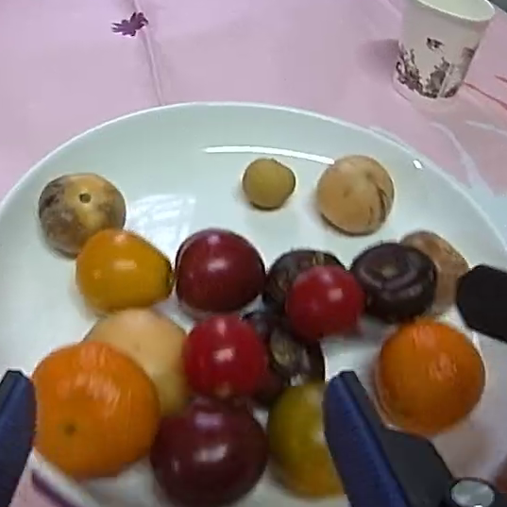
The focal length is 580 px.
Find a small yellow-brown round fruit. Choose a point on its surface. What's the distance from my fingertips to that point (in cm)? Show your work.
Where the fingertips would meet: pixel (175, 382), depth ≈ 13.1 cm
Small yellow-brown round fruit: pixel (80, 204), depth ≈ 26.6 cm
Ahead = object depth − fingertip depth = 26.6 − 13.1 = 13.5 cm
Right of the fingertips ≈ -4.4 cm
Down from the fingertips ≈ -4.7 cm
Straight-line distance = √(ahead² + right² + down²) = √(13.5² + (-4.4)² + (-4.7)²) = 15.0 cm
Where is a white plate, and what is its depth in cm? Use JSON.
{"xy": [175, 160], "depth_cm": 32.2}
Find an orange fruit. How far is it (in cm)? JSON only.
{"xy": [95, 399], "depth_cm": 17.3}
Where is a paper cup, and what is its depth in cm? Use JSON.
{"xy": [447, 21], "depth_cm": 35.0}
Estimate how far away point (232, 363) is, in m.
0.193
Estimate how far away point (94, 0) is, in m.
0.487
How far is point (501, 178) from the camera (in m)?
0.344
